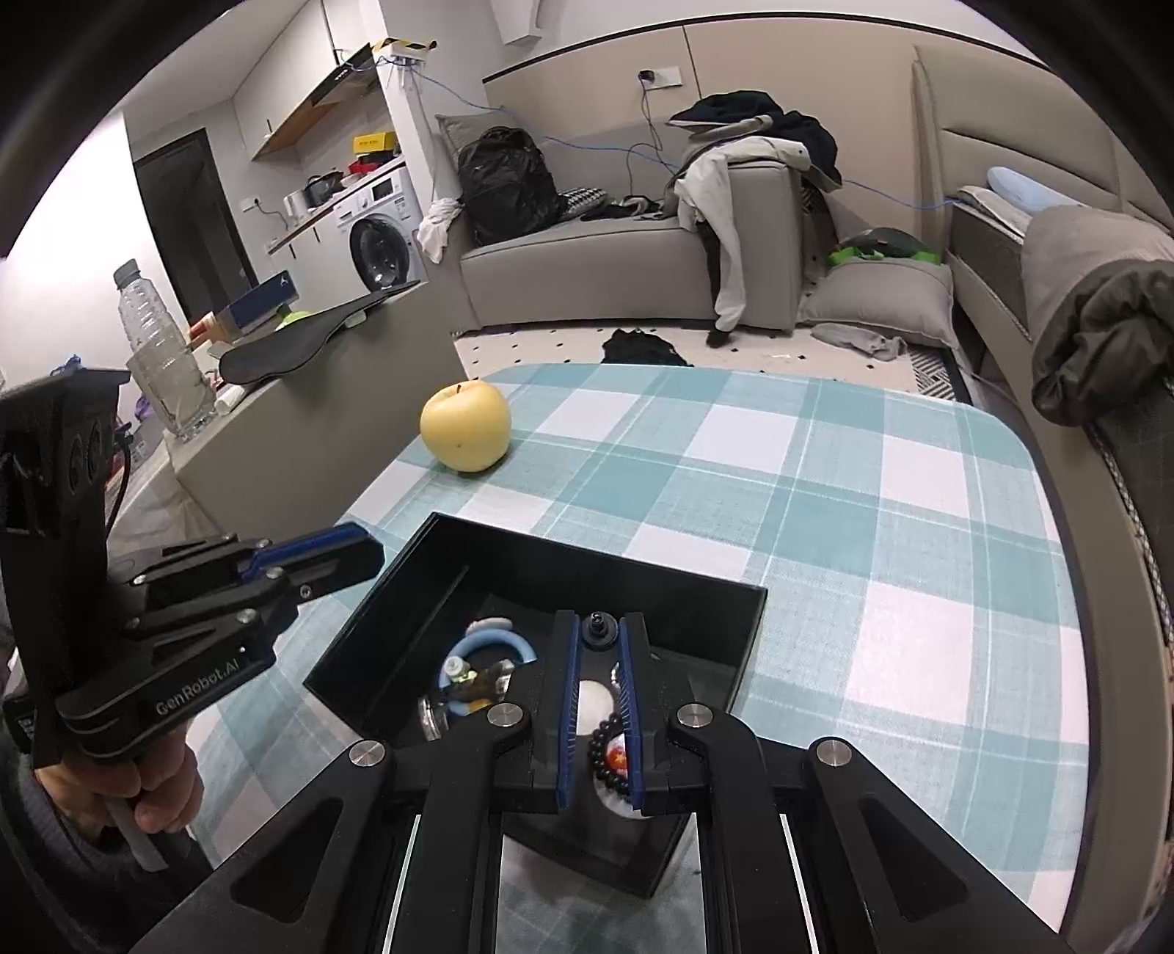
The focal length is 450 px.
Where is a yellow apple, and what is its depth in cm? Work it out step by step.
Pixel: (467, 419)
Edge pixels: (432, 453), (504, 398)
Apparent size = sqrt((504 - 432)**2 + (453 - 398)**2) = 91 px
Real size ~ 7.3 cm
Distance from the camera = focal length * real size / apparent size = 450 * 7.3 / 91 = 36.1 cm
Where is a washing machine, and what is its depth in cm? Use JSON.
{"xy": [376, 220], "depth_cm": 159.3}
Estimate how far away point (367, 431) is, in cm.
43.8
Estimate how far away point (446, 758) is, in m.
0.065
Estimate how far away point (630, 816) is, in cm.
16.7
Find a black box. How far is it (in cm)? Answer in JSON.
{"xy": [462, 571], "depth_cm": 25.3}
